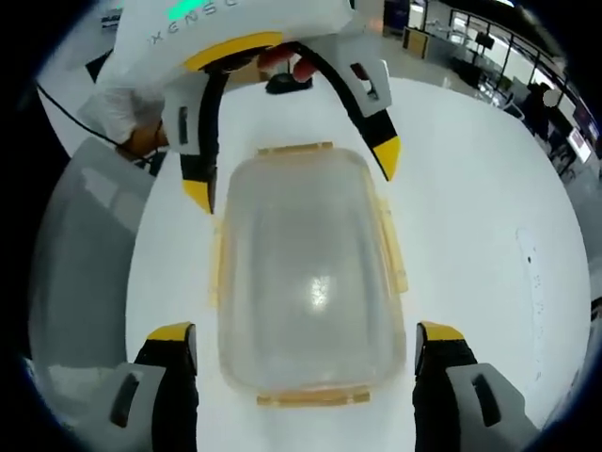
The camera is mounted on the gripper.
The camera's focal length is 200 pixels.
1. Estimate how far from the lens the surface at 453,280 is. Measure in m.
From the viewpoint of this photo, the surface at 453,280 is 0.163 metres away.
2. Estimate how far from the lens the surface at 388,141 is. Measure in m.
From the viewpoint of this photo, the surface at 388,141 is 0.122 metres away.
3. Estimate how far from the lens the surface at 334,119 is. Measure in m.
From the viewpoint of this photo, the surface at 334,119 is 0.281 metres away.
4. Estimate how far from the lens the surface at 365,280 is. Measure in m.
From the viewpoint of this photo, the surface at 365,280 is 0.177 metres away.
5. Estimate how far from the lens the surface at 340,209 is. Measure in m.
From the viewpoint of this photo, the surface at 340,209 is 0.210 metres away.
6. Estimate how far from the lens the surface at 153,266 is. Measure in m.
From the viewpoint of this photo, the surface at 153,266 is 0.200 metres away.
